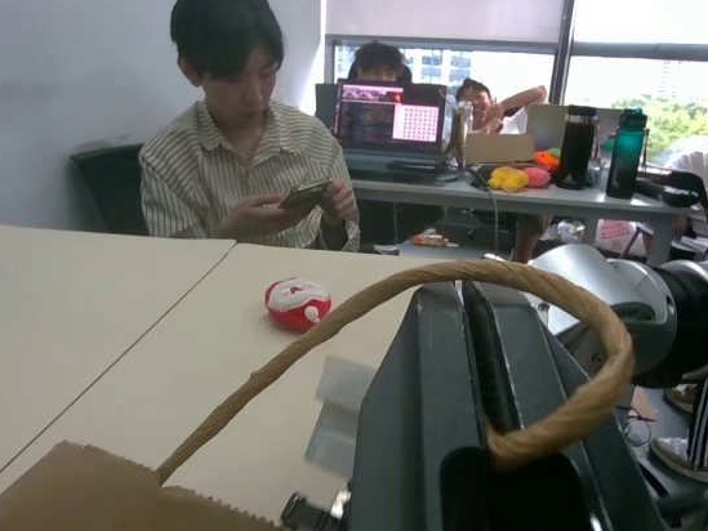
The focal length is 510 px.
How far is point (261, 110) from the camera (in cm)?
90.8
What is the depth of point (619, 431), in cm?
6.1
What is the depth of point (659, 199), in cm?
102.9
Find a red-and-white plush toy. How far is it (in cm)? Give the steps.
Position in the image: (298, 302)
Opposite edges: (266, 304), (330, 304)
Size in the image = 330 - 266 = 64 px
Physical size: about 6.8 cm
Depth = focal length * physical size / size in the image = 510 * 6.8 / 64 = 54.2 cm
